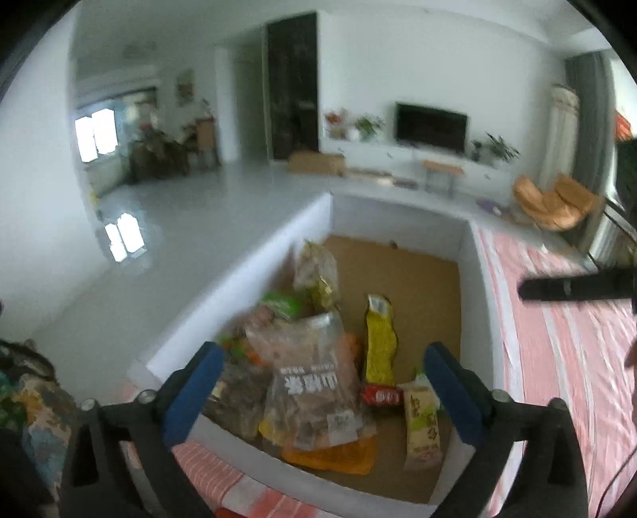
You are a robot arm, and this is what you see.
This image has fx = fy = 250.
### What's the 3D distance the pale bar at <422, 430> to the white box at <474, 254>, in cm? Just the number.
24.3

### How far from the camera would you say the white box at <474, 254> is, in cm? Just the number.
29.9

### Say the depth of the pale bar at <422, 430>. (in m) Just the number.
0.177

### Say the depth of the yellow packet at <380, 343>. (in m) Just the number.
0.260

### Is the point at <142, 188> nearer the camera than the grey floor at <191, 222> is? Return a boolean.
false

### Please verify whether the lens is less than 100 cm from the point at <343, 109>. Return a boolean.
false

